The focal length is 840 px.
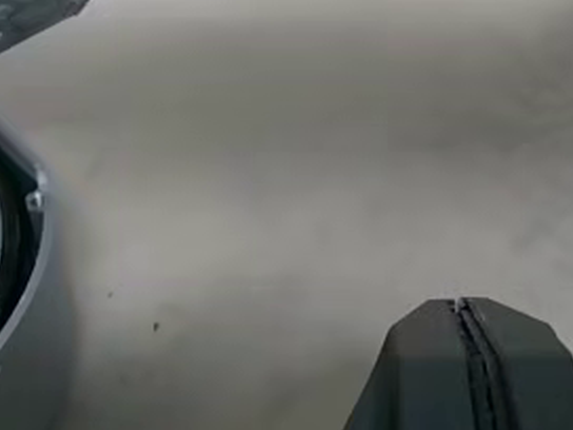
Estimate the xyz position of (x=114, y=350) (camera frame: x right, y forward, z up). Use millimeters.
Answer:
(-30, 149, -24)

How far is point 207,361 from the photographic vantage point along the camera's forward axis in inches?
5.80

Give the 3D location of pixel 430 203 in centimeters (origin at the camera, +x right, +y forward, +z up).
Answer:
(3.1, 17.8, 0.3)

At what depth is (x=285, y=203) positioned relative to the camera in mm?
176

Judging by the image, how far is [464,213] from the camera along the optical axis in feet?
0.577

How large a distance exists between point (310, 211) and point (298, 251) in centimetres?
1.1

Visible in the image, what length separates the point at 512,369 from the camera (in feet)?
0.239

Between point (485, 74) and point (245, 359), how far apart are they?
0.107 meters

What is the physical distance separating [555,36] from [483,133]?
52 millimetres

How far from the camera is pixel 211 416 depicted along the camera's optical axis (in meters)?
0.139

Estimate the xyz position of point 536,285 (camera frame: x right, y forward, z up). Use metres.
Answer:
(0.050, 0.162, -0.014)

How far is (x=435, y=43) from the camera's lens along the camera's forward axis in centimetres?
22.1

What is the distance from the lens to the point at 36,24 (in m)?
0.149

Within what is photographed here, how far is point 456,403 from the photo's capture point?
69 mm

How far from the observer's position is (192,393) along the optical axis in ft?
0.468

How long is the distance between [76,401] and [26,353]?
0.017m
